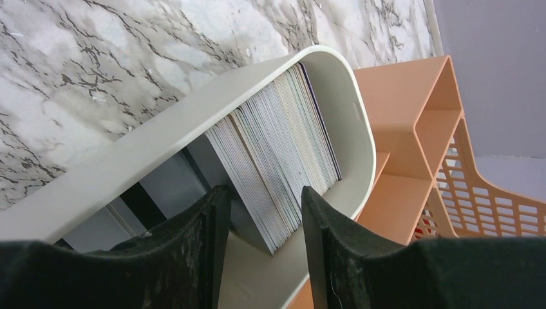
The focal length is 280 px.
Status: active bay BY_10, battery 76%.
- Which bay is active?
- The active bay is BY_10.
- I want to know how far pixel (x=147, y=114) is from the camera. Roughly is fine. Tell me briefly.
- Somewhere near 0.16 m.
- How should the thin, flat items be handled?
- Grip gently by the edges.
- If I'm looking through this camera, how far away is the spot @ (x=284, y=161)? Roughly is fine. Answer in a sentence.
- I'd estimate 0.16 m.
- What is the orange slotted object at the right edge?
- Basket
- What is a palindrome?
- A palindrome is a word or phrase that reads the same forwards and backwards.
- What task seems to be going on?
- The gripper seems to be reaching for thin, flat items packed in a bin.
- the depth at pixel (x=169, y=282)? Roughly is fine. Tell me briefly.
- Maybe 0.06 m.
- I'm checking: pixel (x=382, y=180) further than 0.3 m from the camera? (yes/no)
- no
